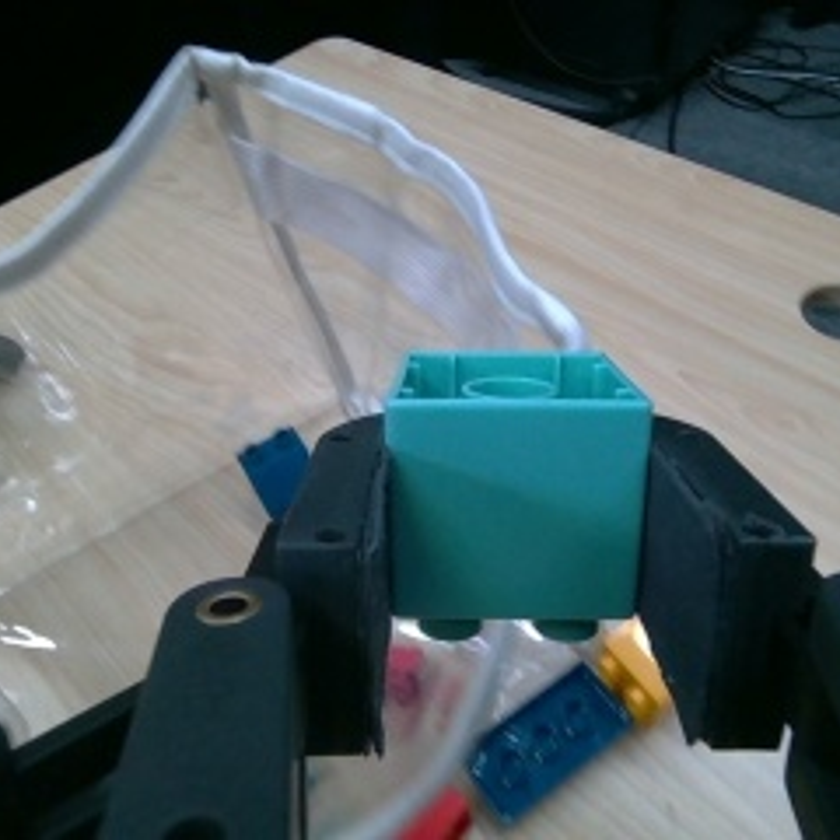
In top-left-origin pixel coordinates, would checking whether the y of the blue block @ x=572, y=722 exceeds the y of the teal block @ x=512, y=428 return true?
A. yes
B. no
A.
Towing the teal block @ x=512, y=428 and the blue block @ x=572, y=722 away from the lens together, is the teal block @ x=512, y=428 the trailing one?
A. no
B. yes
B.
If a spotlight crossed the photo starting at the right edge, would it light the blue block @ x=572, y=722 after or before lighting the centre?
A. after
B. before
B.
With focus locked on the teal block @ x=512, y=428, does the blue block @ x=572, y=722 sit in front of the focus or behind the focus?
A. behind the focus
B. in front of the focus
A.
